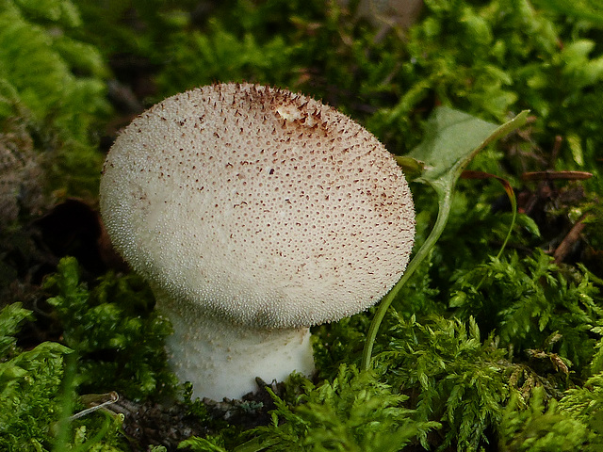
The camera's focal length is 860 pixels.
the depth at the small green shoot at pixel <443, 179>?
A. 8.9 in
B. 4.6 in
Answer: B.
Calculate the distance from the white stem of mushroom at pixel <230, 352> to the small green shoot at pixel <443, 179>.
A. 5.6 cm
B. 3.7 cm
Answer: B.
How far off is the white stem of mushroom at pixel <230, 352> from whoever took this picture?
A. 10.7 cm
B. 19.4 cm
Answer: A.
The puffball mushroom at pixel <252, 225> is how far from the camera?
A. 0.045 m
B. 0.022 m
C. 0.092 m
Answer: C.
